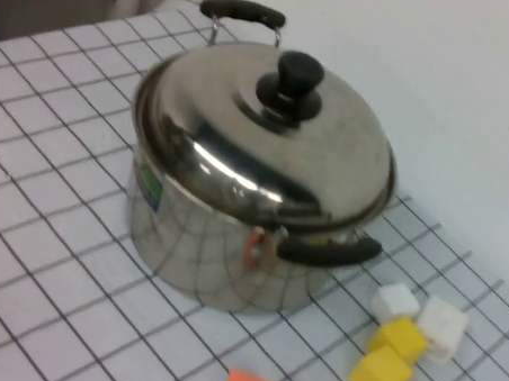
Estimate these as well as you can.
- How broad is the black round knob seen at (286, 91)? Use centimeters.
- 5.3 cm
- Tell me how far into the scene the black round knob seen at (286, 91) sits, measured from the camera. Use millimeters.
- 534 mm
